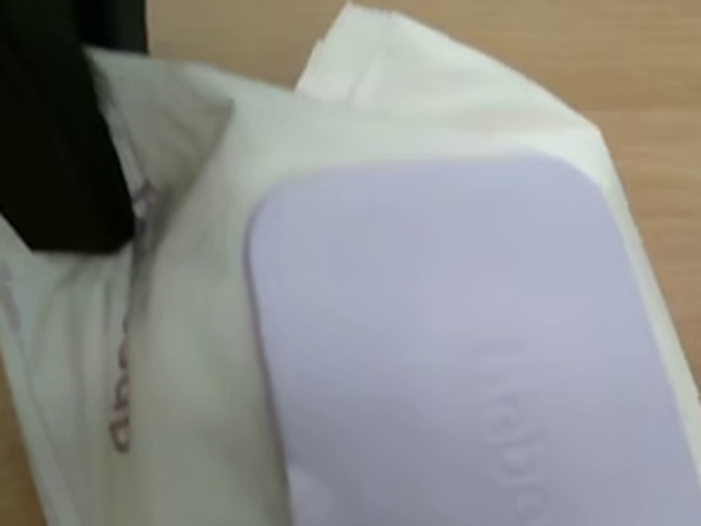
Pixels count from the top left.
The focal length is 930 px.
distance from camera to the lilac lid located at 498,505? Roughly is fine. Spell it out.
Fourteen centimetres.
Given 31 centimetres, is the spot at pixel 603,399 nearer the camera than that?
Yes.
Which is the closer of the two, the spot at pixel 296,507 or the spot at pixel 584,265?
The spot at pixel 296,507.
distance the lilac lid located at 498,505 and the spot at pixel 584,265
Roughly is fine. Spell it out.
Five centimetres.
how much further back is the spot at pixel 685,18 compared to the spot at pixel 243,435
Roughly is fine. Spell it out.
Sixteen centimetres.
What's the camera depth reading for the spot at pixel 128,234? Roughly is fine. Spell it out.
Seventeen centimetres.
